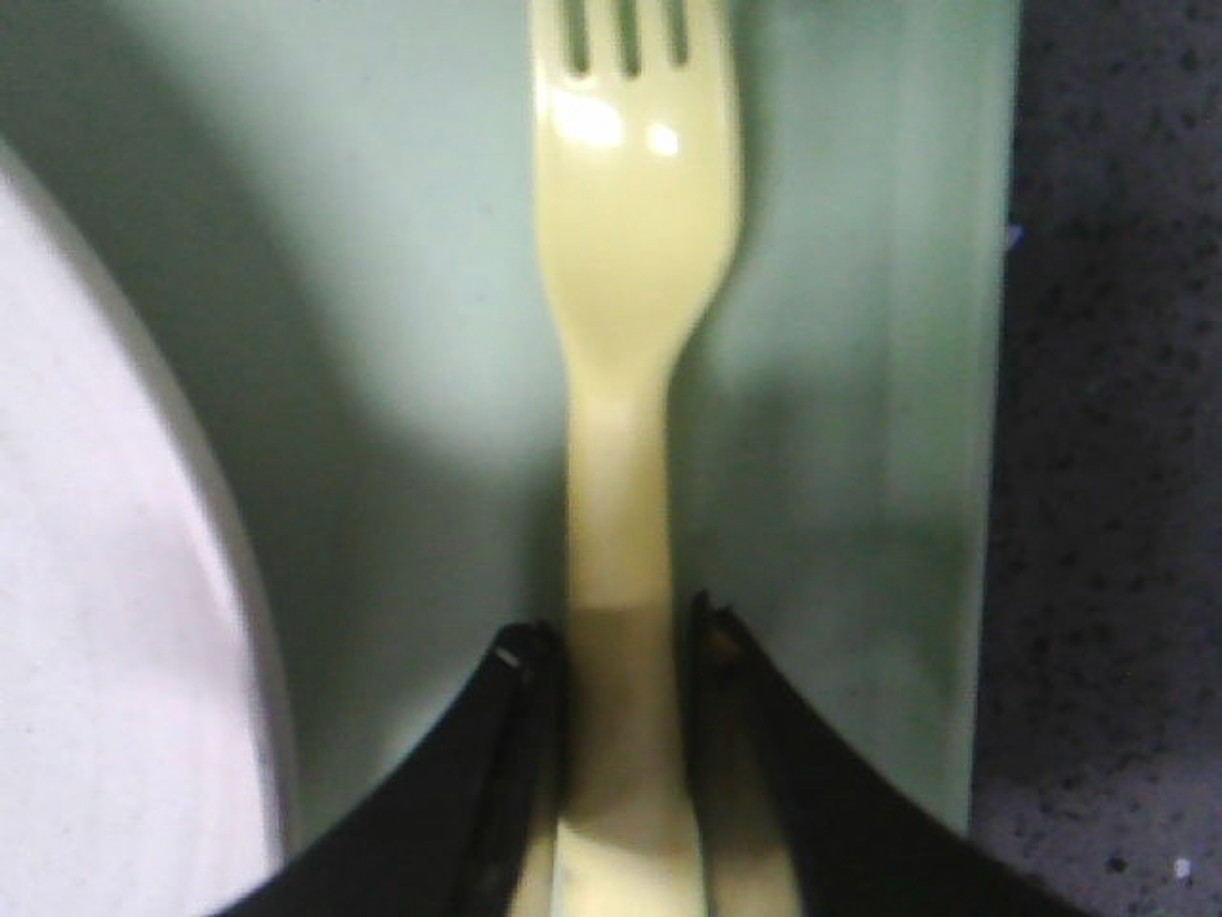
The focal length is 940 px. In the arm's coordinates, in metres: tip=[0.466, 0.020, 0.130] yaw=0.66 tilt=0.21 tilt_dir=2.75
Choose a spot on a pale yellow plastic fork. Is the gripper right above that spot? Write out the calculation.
Pale yellow plastic fork: at (631, 251)
Where the gripper would land: (629, 694)
Gap right in the picture ≈ 0.002 m
Gap up in the picture ≈ 0.053 m
Picture right, in the arm's axes = (cos(yaw), sin(yaw)) = (cos(0.66), sin(0.66)) = (0.790, 0.613)
Picture up, in the arm's axes = (-sin(yaw), cos(yaw)) = (-0.613, 0.790)
Move = gap right · picture right + gap up · picture up = 0.002 · (0.790, 0.613) + 0.053 · (-0.613, 0.790) = (-0.031, 0.043) m
Goal = tip + move = (0.466, 0.020) + (-0.031, 0.043) = (0.435, 0.063) m
Distance to move = √((-0.031)² + 0.043²) = 0.053 m
Lined up (within 0.02 m)? 0.053 ≥ 0.02, so no
